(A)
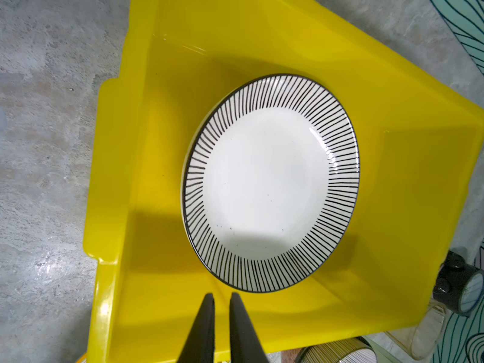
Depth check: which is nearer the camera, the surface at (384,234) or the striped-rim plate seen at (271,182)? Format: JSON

{"value": "striped-rim plate seen at (271,182)"}

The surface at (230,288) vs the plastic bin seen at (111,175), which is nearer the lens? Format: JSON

{"value": "plastic bin seen at (111,175)"}

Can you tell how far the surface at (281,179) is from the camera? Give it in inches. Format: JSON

{"value_in": 9.4}

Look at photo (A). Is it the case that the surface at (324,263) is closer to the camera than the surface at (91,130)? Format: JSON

{"value": false}

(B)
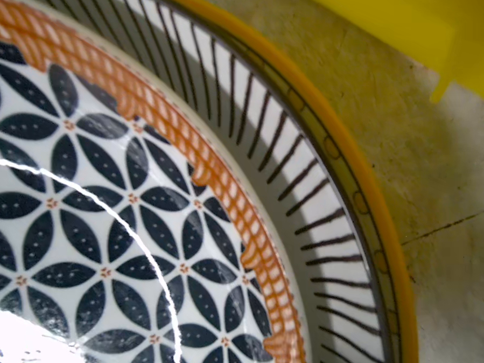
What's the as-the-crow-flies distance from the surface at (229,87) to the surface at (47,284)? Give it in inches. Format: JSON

{"value_in": 3.8}

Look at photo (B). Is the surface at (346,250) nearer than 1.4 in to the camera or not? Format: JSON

{"value": false}

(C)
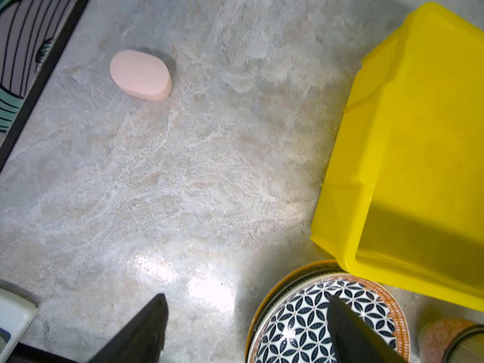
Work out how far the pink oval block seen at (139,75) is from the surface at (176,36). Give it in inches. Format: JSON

{"value_in": 2.8}

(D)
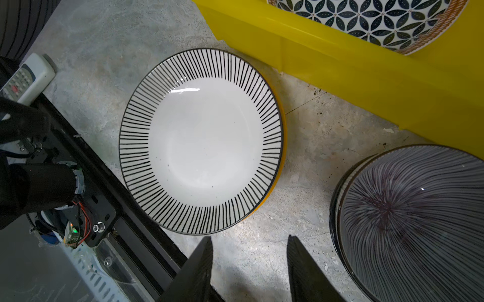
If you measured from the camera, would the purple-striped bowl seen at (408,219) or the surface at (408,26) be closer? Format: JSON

{"value": "purple-striped bowl seen at (408,219)"}

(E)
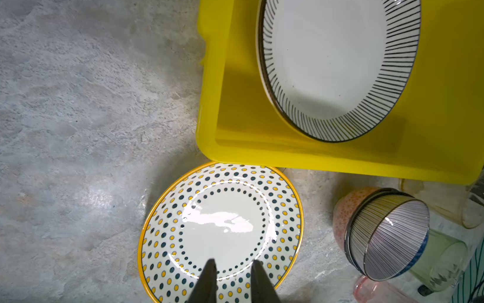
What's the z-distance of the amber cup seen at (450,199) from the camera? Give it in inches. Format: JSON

{"value_in": 11.7}

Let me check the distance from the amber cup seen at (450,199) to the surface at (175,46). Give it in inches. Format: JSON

{"value_in": 16.3}

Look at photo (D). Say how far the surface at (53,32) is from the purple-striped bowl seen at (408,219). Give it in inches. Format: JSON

{"value_in": 23.5}

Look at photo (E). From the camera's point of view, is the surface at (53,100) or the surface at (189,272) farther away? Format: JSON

{"value": "surface at (189,272)"}

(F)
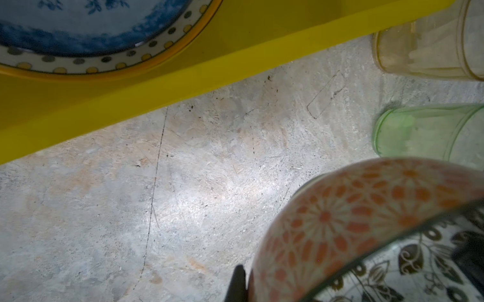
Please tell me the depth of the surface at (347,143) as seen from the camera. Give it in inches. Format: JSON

{"value_in": 10.2}

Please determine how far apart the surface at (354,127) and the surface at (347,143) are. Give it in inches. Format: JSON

{"value_in": 0.8}

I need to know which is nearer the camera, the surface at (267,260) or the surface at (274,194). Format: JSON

{"value": "surface at (267,260)"}

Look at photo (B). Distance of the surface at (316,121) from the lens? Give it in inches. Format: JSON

{"value_in": 3.3}

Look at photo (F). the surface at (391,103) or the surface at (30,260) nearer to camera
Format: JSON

{"value": "surface at (30,260)"}

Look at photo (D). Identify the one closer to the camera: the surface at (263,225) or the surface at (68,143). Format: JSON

{"value": "surface at (263,225)"}

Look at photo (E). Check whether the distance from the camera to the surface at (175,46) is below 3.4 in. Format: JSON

{"value": false}

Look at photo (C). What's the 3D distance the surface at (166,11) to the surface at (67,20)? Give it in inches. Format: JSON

{"value_in": 4.2}

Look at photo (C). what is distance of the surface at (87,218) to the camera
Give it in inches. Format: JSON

{"value_in": 9.4}

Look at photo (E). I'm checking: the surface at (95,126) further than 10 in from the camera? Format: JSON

{"value": false}

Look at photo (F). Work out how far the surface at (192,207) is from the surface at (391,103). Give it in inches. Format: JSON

{"value_in": 10.4}

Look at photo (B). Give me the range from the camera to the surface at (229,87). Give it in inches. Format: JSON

{"value_in": 3.6}

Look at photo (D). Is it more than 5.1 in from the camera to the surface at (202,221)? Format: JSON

{"value": true}

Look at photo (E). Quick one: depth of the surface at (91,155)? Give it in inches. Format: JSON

{"value_in": 7.7}

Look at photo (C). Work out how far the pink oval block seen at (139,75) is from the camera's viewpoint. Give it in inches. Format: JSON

{"value_in": 8.6}

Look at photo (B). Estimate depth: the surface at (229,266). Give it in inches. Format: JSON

{"value_in": 4.5}

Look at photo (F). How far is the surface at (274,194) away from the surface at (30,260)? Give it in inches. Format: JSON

{"value_in": 9.1}

